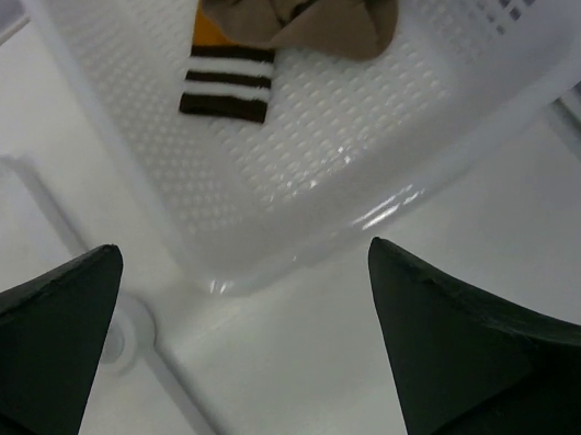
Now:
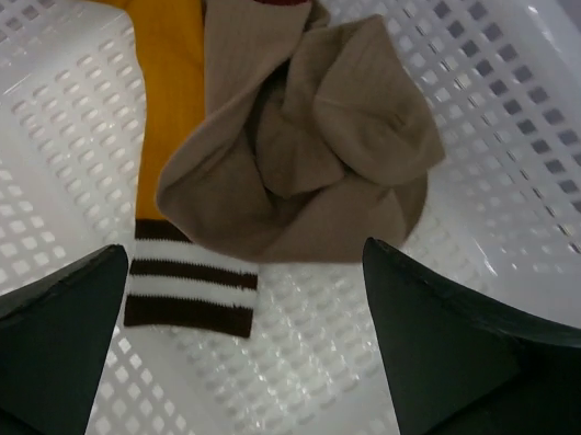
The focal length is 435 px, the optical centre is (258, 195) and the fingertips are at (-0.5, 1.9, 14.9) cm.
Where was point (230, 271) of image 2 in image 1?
[252, 76]
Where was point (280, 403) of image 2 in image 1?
[285, 176]
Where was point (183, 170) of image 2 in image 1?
out of view
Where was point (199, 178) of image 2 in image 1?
[230, 3]
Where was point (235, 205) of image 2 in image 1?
[254, 22]
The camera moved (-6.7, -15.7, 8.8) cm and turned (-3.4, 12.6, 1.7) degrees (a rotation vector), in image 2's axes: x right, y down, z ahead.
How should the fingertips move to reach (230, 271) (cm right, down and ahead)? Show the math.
Same point in image 1: (252, 76)
Lens distortion: small
Without the rotation = (252, 76) rotated by (3.4, -12.6, -1.7) degrees = (149, 45)
Disparity in y = 45 − 271 = -226 px
Pixels from centre = 45 − 195 = -150 px
Depth = (focal length × move down − pixels from centre × move ahead) ÷ disparity = (435 × (-15.7) − (-150) × 8.8) ÷ (-226) = (-6829.5 − (-1320)) ÷ (-226) = -5509.5 ÷ (-226) = 24.4 cm
Right of the camera = (x − centre x) × depth ÷ focal length = (230 − 258) × 24.4 ÷ 435 = -1.6 cm
Down from the camera = (y − centre y) × depth ÷ focal length = (271 − 195) × 24.4 ÷ 435 = 4.3 cm
From the fingertips = (right, down, depth) − fingertips = (-1.6, 4.3, 24.4) − (-0.5, 1.9, 14.9) = (-1.1, 2.4, 9.5) cm
Would closing now pinch that exact spot? no
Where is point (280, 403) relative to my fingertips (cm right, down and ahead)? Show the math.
Same point in image 1: (285, 176)
Lens distortion: small
Without the rotation = (285, 176) rotated by (3.4, -12.6, -1.7) degrees = (188, 150)
Disparity in y = 150 − 403 = -253 px
Pixels from centre = 150 − 195 = -45 px
Depth = (focal length × move down − pixels from centre × move ahead) ÷ disparity = (435 × (-15.7) − (-45) × 8.8) ÷ (-253) = (-6829.5 − (-396)) ÷ (-253) = -6433.5 ÷ (-253) = 25.4 cm
Right of the camera ≈ 1.3 cm
Down from the camera ≈ 12.3 cm
From the fingertips = (right, down, depth) − fingertips = (1.3, 12.3, 25.4) − (-0.5, 1.9, 14.9) = (1.8, 10.4, 10.5) cm
Would closing now pinch that exact spot? no
